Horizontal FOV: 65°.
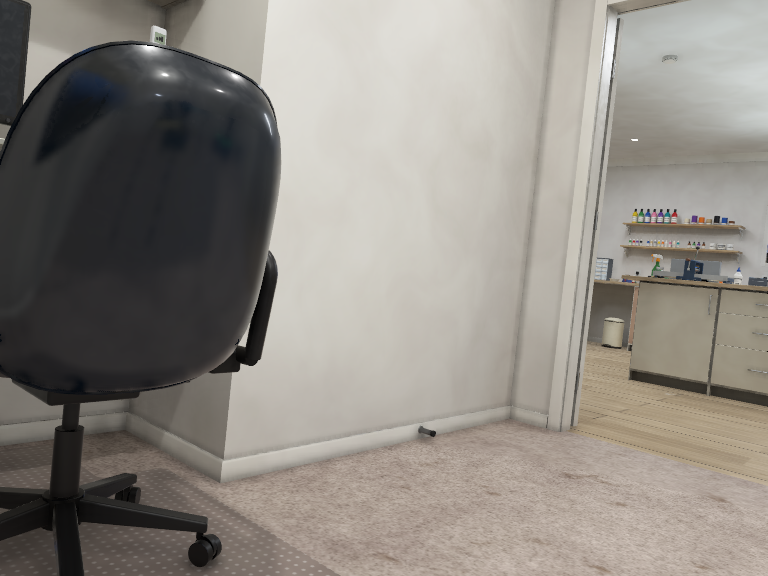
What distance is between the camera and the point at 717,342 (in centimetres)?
452.1

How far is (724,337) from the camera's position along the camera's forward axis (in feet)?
14.73

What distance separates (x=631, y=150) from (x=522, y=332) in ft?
18.36

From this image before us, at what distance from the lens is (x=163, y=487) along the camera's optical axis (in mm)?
1731

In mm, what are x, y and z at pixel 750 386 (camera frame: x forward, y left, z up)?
(4364, -2667, -717)

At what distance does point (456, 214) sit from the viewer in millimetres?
2596

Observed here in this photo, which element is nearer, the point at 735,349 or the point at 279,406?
the point at 279,406

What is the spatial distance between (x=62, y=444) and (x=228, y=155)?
72.1cm

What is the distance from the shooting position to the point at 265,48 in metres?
1.80

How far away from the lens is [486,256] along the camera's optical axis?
9.201 feet

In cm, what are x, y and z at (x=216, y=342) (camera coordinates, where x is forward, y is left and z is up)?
(113.1, 31.6, -10.3)

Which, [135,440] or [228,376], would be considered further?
[135,440]

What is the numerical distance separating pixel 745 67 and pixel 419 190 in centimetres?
373.6

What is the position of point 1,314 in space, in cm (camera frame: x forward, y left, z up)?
(90.4, 57.7, -4.0)

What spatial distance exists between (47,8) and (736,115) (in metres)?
6.03

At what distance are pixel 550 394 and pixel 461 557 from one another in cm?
159.9

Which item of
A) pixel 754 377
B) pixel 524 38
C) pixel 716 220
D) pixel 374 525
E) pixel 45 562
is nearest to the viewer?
pixel 45 562

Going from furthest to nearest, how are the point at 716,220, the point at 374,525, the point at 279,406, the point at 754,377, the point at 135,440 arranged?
the point at 716,220 > the point at 754,377 > the point at 135,440 > the point at 279,406 > the point at 374,525

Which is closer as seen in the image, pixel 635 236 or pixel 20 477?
pixel 20 477

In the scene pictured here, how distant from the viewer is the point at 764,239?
710.1 cm

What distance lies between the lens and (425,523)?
1678 mm

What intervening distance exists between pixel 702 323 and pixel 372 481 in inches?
142.89

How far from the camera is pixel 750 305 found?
438.9 centimetres
